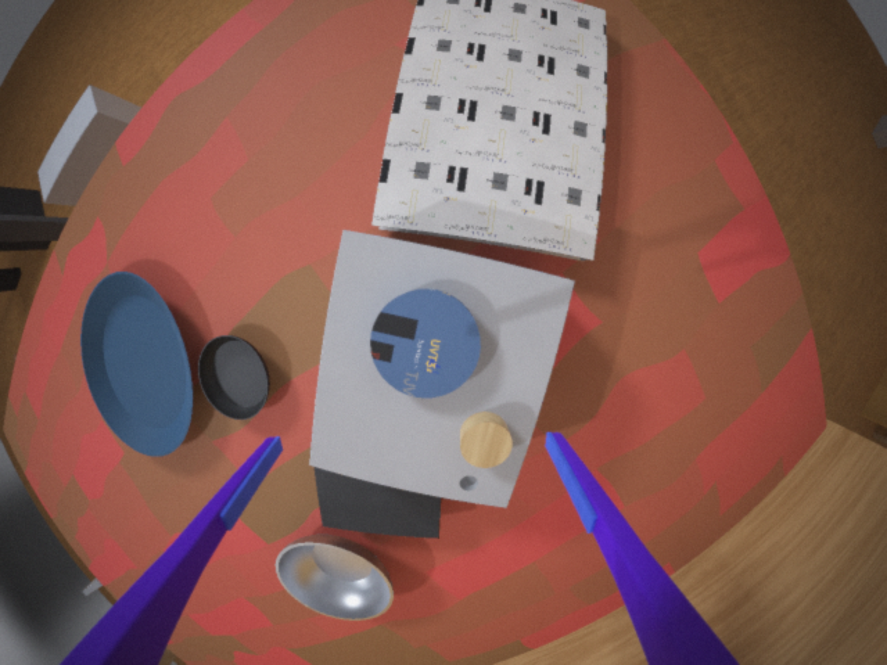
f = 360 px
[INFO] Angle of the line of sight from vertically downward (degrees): 9
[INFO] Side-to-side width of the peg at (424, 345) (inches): 2
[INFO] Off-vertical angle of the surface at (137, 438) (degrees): 49
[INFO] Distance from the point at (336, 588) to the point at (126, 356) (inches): 13
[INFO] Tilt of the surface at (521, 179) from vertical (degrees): 90
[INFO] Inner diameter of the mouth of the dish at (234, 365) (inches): 3
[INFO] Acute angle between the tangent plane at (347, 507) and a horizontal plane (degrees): 0
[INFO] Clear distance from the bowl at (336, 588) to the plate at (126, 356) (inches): 5
